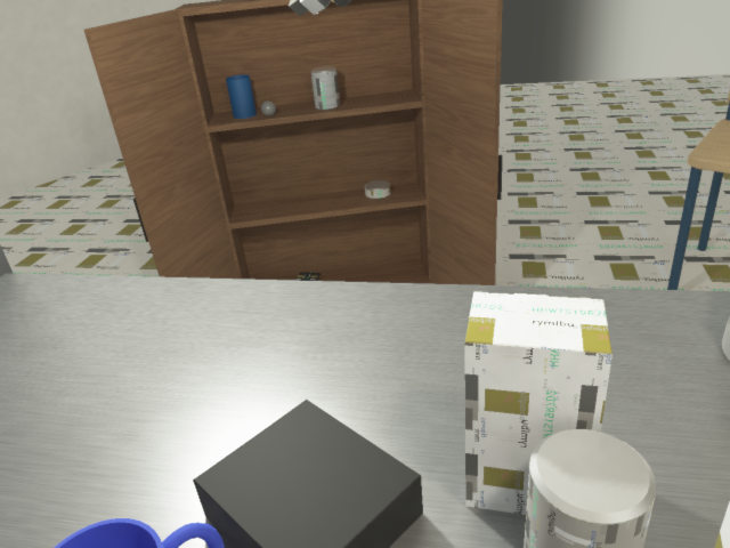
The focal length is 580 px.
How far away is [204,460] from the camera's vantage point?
54.6 centimetres

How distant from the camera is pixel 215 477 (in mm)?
468

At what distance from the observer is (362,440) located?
1.605 feet

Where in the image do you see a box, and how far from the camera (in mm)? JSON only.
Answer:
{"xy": [309, 488], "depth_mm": 451}

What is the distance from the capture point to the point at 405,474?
45.4cm

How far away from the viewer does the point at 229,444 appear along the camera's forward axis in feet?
1.84

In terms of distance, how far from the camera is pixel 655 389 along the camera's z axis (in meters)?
0.57

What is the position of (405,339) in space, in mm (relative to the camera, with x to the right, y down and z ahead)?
(47, 76, 681)

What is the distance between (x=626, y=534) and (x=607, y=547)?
0.01 m

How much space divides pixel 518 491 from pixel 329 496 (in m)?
0.15

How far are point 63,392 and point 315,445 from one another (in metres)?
0.34

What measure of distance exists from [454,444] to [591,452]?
0.582 ft

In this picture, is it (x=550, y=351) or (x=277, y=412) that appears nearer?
(x=550, y=351)

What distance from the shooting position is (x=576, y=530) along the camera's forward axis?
13.59 inches

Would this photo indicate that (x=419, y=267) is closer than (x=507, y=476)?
No

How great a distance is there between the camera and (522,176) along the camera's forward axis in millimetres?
2799

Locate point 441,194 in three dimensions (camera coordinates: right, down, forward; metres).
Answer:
(0.232, -0.239, 1.765)

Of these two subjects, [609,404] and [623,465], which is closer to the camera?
[623,465]
